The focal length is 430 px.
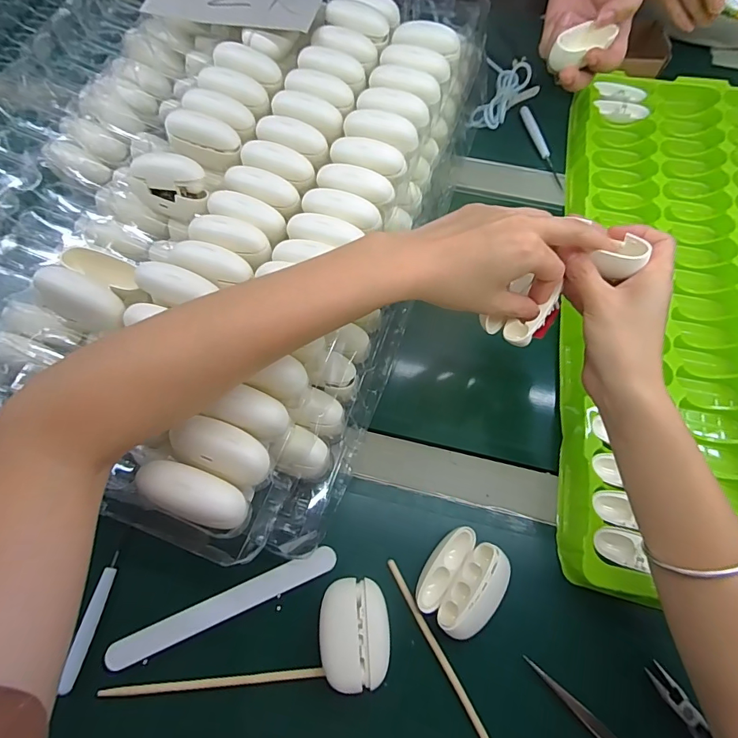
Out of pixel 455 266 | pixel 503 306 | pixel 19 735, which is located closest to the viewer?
pixel 19 735

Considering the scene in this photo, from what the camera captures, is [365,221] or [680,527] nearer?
[680,527]

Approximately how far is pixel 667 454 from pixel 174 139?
45.6cm

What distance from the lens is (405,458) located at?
0.376 m

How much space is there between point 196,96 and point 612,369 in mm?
408

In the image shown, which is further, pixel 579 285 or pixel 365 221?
pixel 365 221

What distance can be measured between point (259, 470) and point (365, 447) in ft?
0.383

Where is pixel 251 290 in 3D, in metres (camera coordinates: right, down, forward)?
(-0.064, -0.042, 0.234)

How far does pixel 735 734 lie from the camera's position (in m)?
0.232

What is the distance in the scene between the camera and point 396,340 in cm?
41.4

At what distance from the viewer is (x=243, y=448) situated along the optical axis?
275 mm

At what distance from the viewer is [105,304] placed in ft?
1.064

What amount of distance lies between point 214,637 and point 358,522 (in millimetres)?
133

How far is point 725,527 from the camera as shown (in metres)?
0.247

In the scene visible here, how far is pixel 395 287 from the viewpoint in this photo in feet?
0.812

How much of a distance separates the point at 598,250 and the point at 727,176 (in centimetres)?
32.7

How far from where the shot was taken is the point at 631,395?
26.6cm

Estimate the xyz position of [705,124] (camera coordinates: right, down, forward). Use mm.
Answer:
(396, -288, 509)

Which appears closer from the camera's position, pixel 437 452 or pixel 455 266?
pixel 455 266

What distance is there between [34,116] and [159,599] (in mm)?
457

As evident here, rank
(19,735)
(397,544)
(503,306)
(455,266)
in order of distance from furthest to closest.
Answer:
(397,544) → (503,306) → (455,266) → (19,735)

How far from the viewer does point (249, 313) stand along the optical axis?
227 millimetres

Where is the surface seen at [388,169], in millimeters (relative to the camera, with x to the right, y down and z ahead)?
(17, -171, 370)
